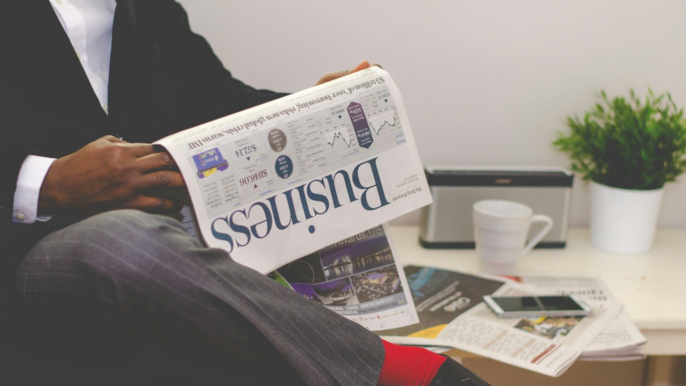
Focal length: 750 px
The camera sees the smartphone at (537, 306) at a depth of 108.9 cm.
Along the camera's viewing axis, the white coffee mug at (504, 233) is 117.5 cm out.
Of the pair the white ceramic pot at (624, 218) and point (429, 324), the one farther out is the white ceramic pot at (624, 218).
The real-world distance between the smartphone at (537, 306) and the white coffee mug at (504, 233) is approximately 13.5 cm.
